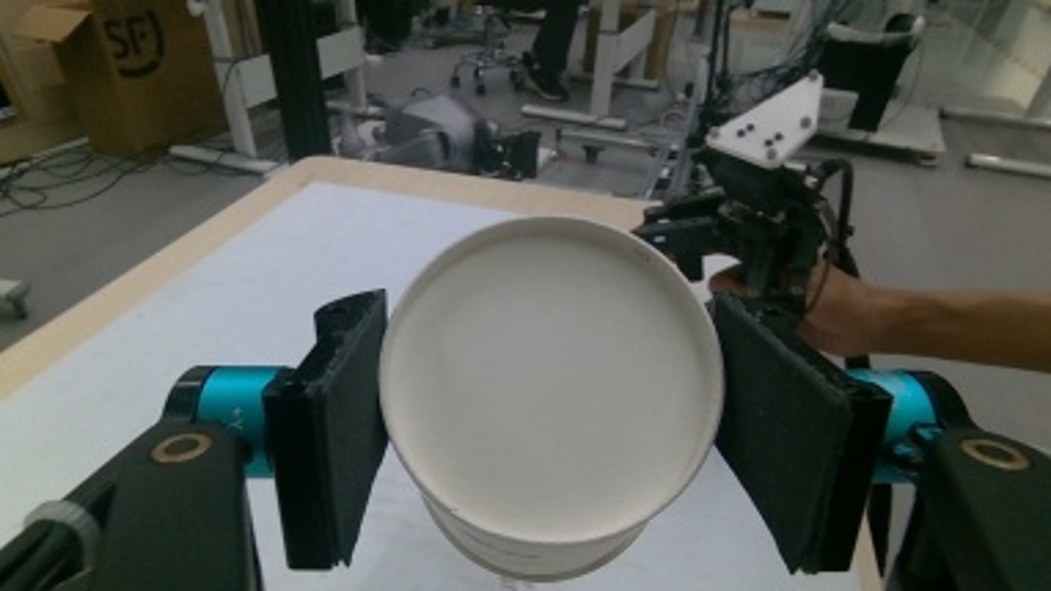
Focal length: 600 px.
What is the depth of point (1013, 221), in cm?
221.8
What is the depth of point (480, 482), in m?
0.086
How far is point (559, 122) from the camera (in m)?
2.755
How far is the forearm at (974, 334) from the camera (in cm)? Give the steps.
Real size ≈ 4.6 cm
Edges: (974, 360), (975, 291)
Apparent size = sqrt((975 - 974)^2 + (360 - 291)^2) = 69 px
Depth = focal length * real size / apparent size = 600 * 4.6 / 69 = 40.0 cm
